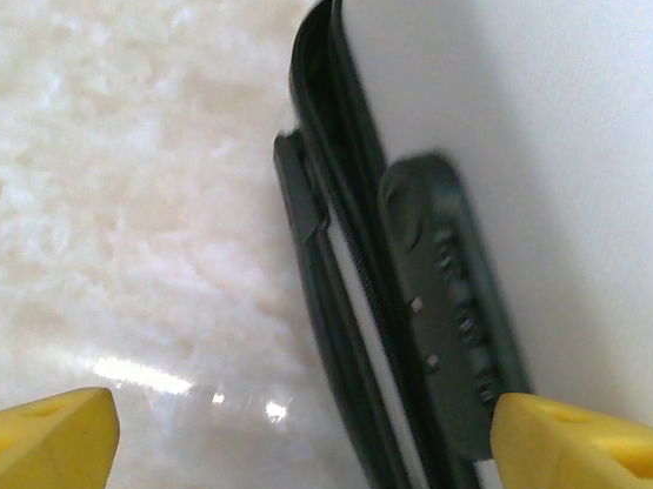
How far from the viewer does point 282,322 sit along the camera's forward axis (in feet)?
0.88

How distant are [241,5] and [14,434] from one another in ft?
1.07

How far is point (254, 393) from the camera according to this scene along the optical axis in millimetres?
254

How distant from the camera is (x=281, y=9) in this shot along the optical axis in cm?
32.9

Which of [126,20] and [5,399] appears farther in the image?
[126,20]

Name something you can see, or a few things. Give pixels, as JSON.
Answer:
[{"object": "black lock panel", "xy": [451, 301]}]

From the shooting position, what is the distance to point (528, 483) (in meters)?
0.08

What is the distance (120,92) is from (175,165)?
0.06m

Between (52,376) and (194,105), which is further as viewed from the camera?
(194,105)

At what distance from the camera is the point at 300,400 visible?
0.26 m

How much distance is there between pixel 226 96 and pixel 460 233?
0.750 ft

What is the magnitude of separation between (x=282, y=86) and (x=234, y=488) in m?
0.25

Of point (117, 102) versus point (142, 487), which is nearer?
point (142, 487)

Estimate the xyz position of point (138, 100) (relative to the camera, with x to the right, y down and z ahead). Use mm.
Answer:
(-121, -93, 291)

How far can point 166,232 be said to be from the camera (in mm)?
271

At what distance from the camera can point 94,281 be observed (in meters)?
0.26

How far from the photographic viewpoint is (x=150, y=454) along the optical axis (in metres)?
0.24

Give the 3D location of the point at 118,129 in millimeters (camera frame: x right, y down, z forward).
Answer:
(-131, -72, 283)
